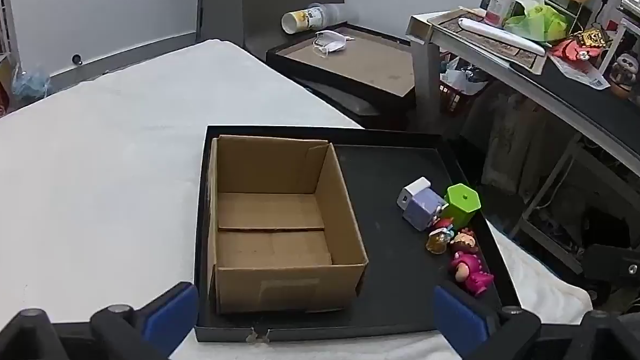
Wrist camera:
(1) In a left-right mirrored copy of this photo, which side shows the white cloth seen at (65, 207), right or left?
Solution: Right
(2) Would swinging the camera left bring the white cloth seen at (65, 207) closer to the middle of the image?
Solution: Yes
